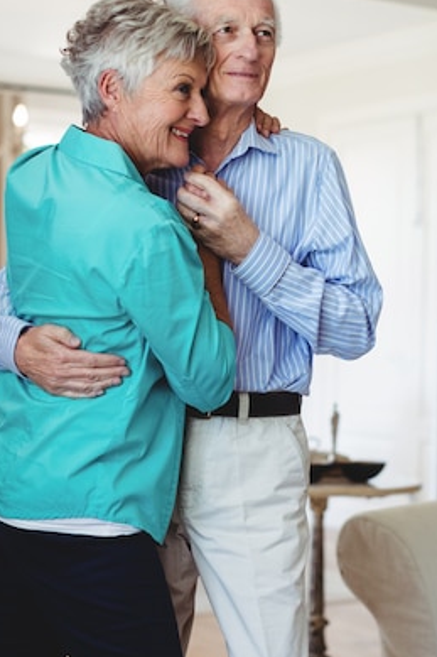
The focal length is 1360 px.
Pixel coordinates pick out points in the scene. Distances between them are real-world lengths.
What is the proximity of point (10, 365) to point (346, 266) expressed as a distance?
0.53 metres

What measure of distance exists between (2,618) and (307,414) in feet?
21.2

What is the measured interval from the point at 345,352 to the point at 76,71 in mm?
599

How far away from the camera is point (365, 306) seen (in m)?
2.08

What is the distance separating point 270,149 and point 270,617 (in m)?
0.72

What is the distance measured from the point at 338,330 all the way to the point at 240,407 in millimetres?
190

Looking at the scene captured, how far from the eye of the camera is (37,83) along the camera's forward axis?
29.8 feet

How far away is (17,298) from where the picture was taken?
1982 millimetres

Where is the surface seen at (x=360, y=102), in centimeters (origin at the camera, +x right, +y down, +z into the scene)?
(85, -135, 807)

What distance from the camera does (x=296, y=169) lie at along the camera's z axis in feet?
7.04

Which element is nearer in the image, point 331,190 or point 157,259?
point 157,259

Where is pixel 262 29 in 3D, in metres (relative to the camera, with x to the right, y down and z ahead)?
(0.07, -0.46, 2.10)

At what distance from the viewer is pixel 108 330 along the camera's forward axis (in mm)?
1857

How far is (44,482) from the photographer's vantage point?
184 centimetres

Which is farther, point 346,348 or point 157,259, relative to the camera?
point 346,348

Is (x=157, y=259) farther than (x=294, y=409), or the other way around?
(x=294, y=409)

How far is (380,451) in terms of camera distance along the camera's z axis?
718 cm

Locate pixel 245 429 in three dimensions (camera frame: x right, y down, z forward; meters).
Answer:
(0.04, 0.15, 2.07)

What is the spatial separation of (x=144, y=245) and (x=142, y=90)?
0.27m

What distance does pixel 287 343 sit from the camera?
2140mm

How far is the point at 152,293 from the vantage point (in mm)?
1766
